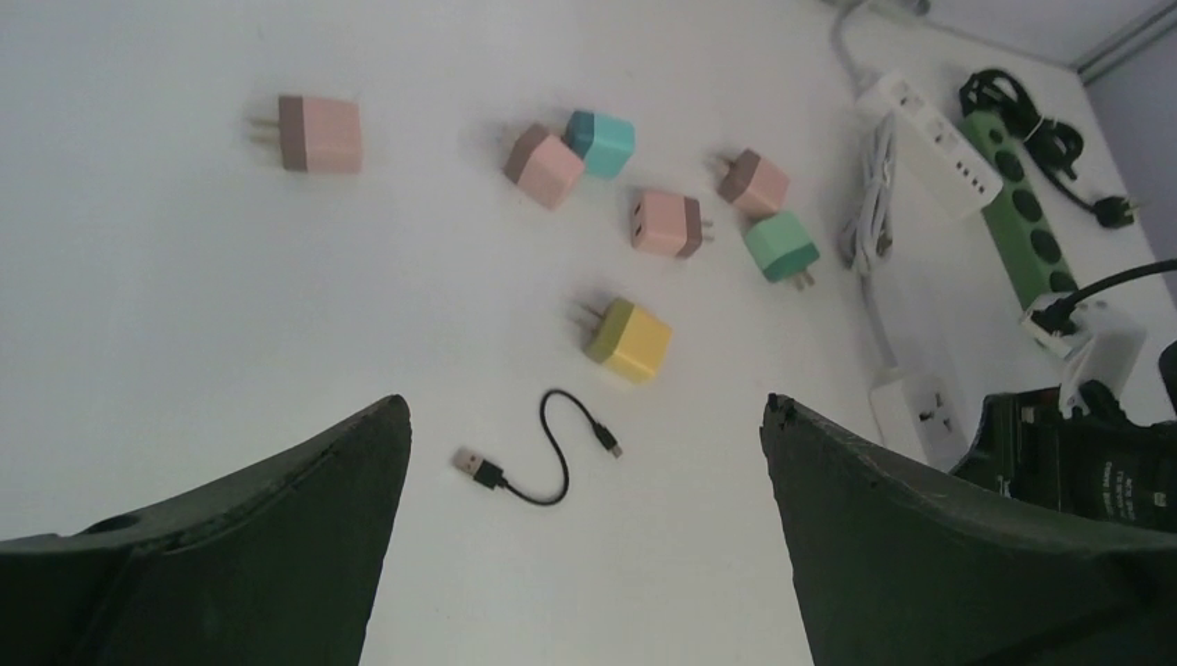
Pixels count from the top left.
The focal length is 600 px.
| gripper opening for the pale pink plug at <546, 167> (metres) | 0.05 |
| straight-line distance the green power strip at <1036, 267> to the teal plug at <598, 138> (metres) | 0.44 |
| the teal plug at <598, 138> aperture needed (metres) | 0.05 |
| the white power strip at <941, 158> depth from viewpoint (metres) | 0.56 |
